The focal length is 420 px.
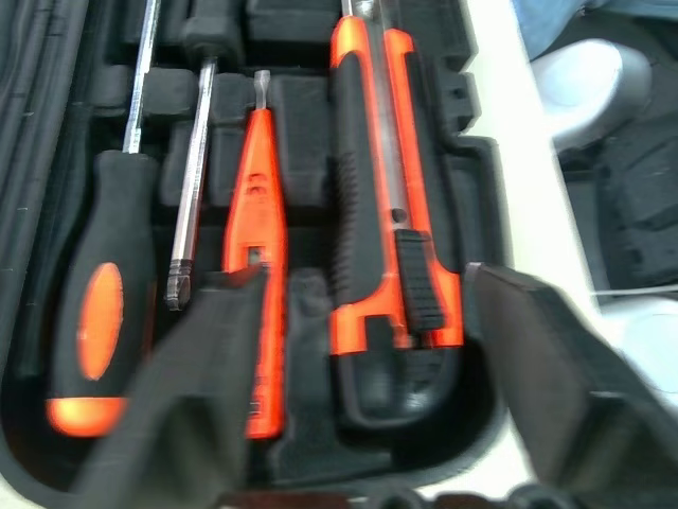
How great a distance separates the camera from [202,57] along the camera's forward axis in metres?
0.155

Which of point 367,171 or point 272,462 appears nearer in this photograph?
point 272,462

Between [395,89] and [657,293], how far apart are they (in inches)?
10.60

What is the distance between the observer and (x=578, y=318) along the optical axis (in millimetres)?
74

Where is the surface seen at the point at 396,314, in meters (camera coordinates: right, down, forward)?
(0.016, 0.016, 0.118)

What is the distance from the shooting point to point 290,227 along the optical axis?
146 millimetres

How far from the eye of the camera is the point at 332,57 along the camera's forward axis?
6.31 inches

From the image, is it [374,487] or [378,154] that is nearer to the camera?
[374,487]

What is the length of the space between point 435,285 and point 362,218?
30 millimetres

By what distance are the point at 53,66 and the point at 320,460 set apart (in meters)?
0.151

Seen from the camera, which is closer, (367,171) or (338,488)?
(338,488)

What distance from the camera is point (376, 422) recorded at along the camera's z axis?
0.358 feet

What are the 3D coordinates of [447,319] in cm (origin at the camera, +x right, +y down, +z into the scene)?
(3.1, 1.8, 12.1)

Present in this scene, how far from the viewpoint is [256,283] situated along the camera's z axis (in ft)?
0.315

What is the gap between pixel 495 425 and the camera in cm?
11.1

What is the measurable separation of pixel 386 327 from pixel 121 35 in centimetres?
14.8

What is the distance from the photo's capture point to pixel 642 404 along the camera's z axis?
61 mm
